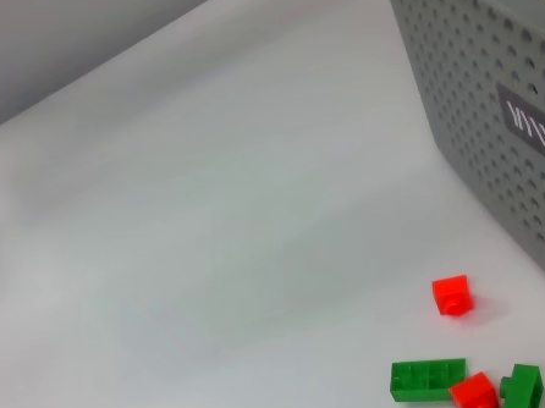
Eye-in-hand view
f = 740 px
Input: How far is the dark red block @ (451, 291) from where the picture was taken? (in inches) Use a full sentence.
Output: Relative to the camera, the dark red block @ (451, 291) sits at a depth of 14 inches.
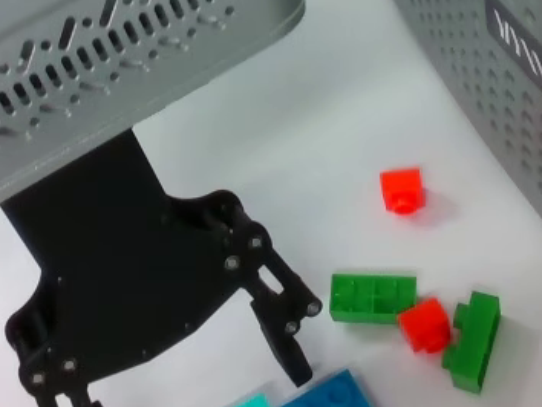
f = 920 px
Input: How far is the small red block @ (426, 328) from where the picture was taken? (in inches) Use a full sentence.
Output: Relative to the camera, the small red block @ (426, 328) sits at a depth of 13 inches.
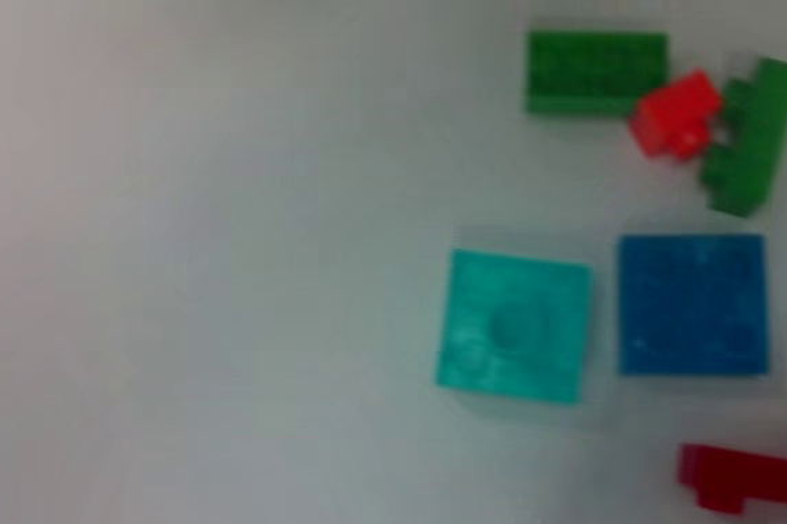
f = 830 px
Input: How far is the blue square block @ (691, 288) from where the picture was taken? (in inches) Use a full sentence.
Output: Relative to the camera, the blue square block @ (691, 288) sits at a depth of 7 inches.
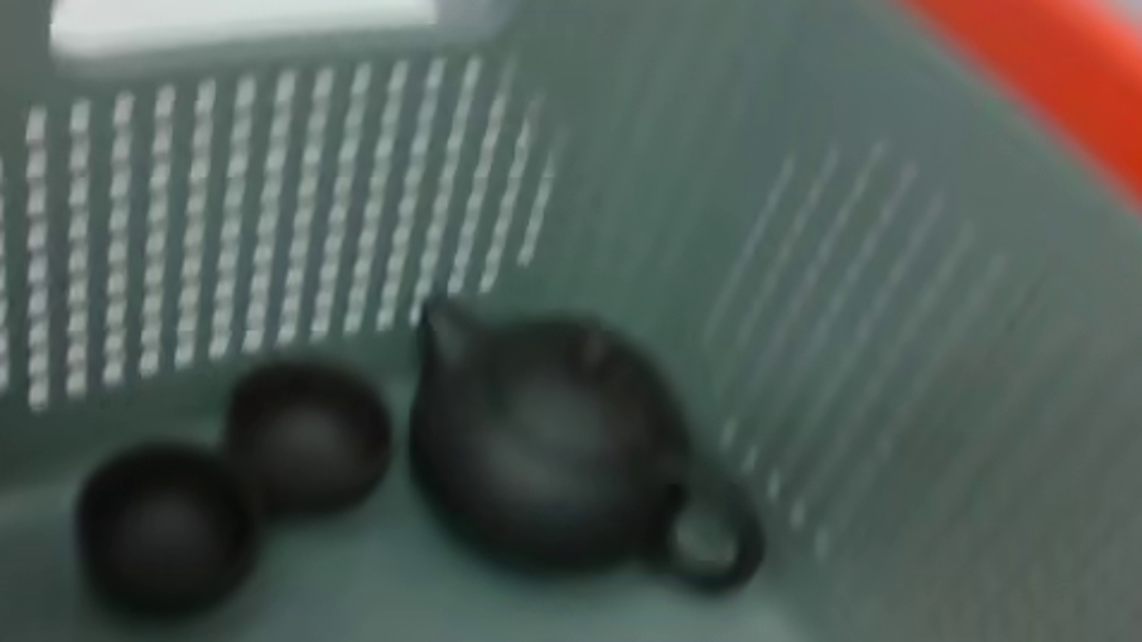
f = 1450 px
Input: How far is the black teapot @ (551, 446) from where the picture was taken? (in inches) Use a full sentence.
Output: Relative to the camera, the black teapot @ (551, 446) sits at a depth of 15 inches.
